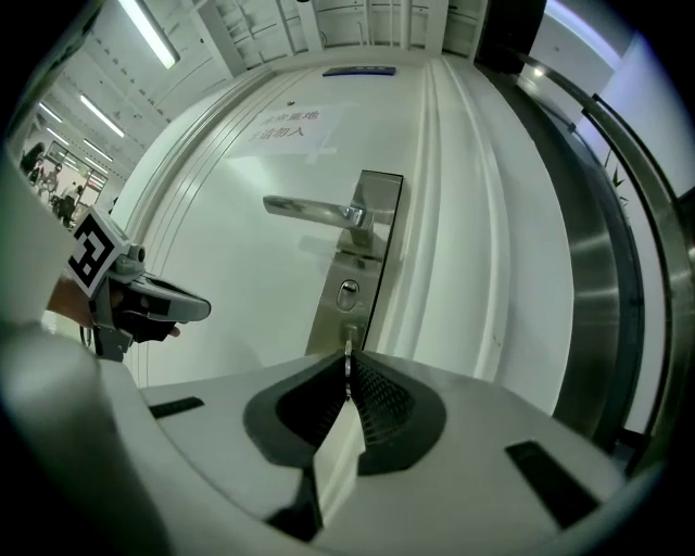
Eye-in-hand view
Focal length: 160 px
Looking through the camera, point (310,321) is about 212 millimeters away.
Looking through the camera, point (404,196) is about 233 millimeters away.
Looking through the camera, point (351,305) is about 202 millimeters away.
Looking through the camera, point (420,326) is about 162 millimeters away.
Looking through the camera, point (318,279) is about 224 millimeters away.
